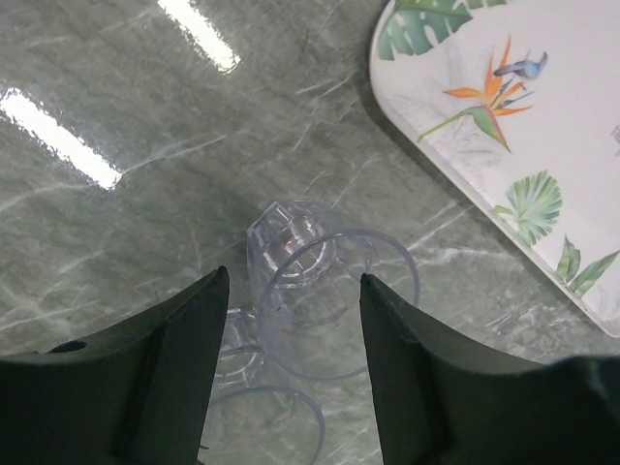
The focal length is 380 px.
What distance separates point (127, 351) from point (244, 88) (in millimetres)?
178

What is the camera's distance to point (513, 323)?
1.208 feet

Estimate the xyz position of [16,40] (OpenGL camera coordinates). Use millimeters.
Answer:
(-137, 92, -177)

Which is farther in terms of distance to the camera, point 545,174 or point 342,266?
point 545,174

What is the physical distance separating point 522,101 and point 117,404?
0.31m

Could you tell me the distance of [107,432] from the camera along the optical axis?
0.07 m

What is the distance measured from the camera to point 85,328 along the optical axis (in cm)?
23.4

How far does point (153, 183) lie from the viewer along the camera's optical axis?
0.22 meters

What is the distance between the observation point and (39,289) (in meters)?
0.22

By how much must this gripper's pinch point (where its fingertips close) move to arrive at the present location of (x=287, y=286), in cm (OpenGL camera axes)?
(-0.9, -1.9, -12.1)

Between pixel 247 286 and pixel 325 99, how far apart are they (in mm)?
132

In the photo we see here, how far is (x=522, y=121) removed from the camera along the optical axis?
0.915ft

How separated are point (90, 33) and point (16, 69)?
0.04m

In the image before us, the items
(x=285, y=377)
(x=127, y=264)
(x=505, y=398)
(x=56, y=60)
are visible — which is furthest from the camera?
(x=285, y=377)

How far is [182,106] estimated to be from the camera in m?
0.21

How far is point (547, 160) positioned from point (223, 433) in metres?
0.34

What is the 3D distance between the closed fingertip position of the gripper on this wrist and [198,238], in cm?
11.0

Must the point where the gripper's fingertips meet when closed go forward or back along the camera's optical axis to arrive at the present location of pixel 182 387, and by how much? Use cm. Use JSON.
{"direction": "back", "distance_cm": 5.1}

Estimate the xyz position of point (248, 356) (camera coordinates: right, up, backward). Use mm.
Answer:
(-44, -89, -279)

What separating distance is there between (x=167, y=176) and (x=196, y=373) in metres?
0.14

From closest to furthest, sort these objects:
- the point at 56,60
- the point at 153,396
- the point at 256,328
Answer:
the point at 153,396 → the point at 56,60 → the point at 256,328

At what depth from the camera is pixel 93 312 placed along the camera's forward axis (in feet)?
0.76

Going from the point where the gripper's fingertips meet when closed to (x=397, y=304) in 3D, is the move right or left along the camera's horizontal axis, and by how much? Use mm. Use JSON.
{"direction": "right", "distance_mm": 31}

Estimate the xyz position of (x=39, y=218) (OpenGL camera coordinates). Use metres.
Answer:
(-0.147, 0.009, -0.205)

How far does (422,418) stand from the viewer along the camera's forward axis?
2.68 inches

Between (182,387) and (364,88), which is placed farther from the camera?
(364,88)

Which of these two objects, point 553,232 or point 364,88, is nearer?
point 364,88
